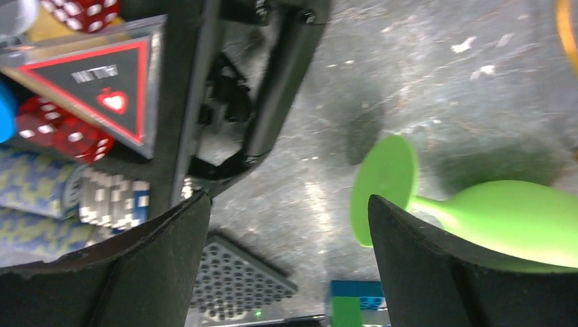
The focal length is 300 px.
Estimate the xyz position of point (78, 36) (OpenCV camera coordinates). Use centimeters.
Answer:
(-8.2, -4.9, 11.1)

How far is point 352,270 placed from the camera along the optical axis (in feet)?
1.112

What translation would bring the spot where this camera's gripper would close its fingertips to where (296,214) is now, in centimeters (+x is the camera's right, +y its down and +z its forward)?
(0.4, 2.8, 12.3)

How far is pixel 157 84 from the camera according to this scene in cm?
12.4

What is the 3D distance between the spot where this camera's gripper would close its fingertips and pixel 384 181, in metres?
0.071

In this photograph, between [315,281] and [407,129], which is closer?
[407,129]

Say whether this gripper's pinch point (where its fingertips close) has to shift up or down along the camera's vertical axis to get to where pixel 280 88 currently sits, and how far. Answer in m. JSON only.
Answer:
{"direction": "up", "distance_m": 0.060}

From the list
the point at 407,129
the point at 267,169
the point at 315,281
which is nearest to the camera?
the point at 407,129

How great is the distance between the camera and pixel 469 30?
0.535 feet

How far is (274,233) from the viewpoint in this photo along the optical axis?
0.958ft

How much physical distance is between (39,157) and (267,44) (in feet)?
0.439

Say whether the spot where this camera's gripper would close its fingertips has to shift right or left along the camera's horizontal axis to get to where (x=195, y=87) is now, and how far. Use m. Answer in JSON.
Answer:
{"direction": "left", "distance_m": 0.039}

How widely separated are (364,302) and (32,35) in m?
0.367

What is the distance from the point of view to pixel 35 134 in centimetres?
13.7

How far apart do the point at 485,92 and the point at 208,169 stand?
7.12 inches

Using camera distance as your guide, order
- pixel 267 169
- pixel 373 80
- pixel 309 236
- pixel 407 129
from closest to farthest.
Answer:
1. pixel 373 80
2. pixel 407 129
3. pixel 267 169
4. pixel 309 236

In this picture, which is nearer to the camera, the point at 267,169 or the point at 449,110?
the point at 449,110

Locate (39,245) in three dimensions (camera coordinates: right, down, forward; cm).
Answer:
(-15.9, 5.1, 18.3)

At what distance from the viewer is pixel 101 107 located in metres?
0.131

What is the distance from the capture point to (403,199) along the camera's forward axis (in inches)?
6.60

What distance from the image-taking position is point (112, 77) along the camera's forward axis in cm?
12.2

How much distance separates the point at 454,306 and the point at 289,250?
0.824 ft

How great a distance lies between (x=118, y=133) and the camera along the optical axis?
141mm

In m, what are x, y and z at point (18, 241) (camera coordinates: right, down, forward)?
(-0.170, 0.048, 0.181)

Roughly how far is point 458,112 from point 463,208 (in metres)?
0.066

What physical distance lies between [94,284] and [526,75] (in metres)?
0.235

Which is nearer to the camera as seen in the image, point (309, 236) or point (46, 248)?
point (46, 248)
